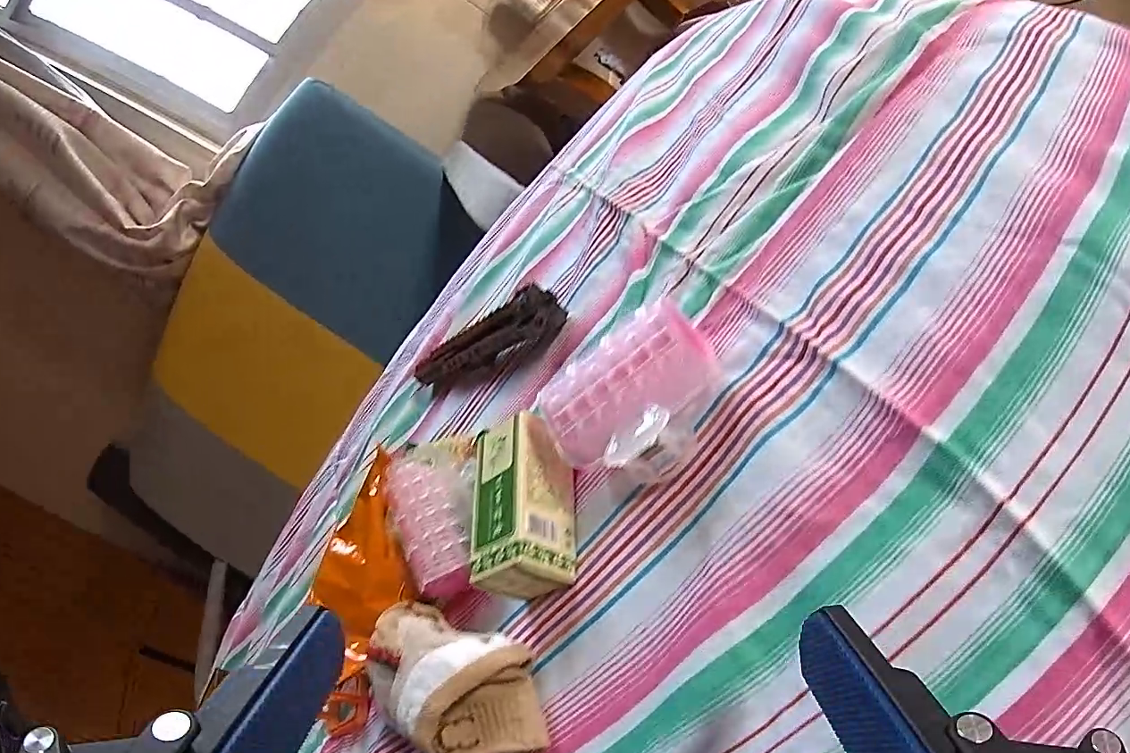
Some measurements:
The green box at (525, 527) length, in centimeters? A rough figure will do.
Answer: 8
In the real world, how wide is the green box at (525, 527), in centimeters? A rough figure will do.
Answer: 4
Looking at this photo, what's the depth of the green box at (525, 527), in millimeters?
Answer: 198
